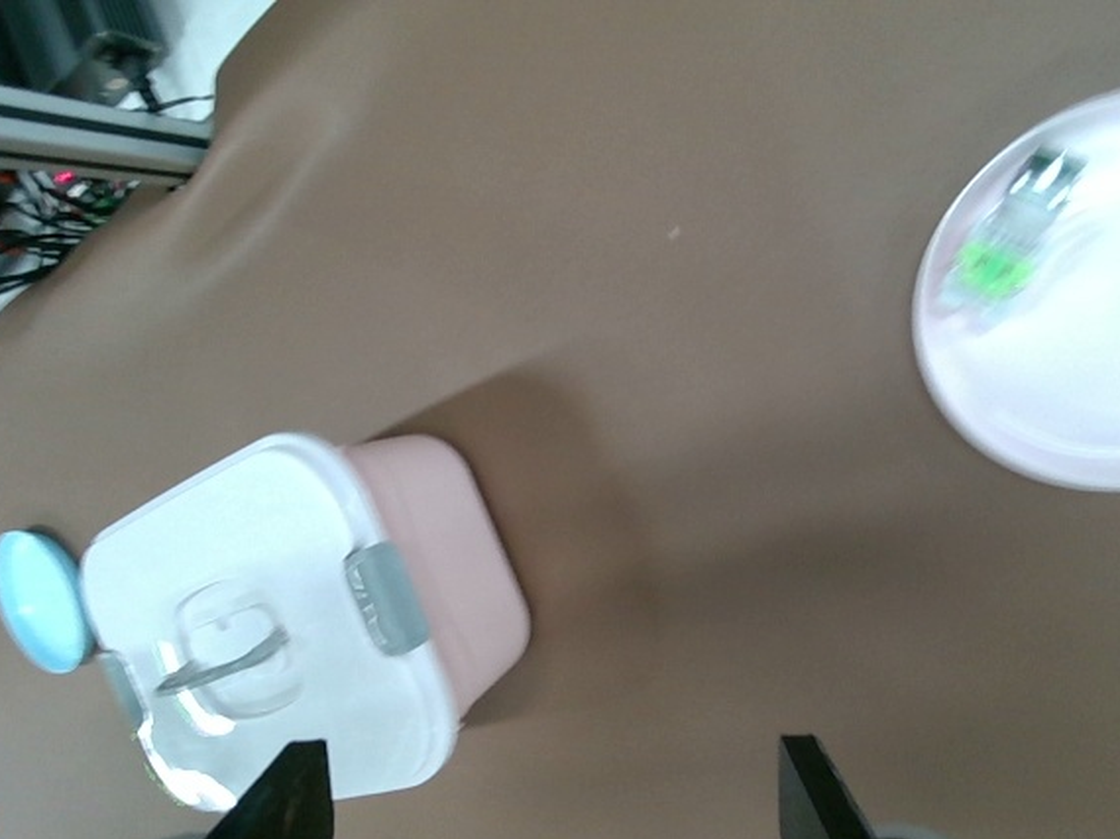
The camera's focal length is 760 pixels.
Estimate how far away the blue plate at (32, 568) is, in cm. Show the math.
Real size ≈ 18.7 cm
Edges: (22, 530), (57, 673)
Size in the image = √((57 − 22)² + (673 − 530)²) = 147 px
Depth = focal length × real size ÷ size in the image = 760 × 18.7 ÷ 147 = 96.7 cm
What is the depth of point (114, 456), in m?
0.801
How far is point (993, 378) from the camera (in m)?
0.401
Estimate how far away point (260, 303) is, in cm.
64.7
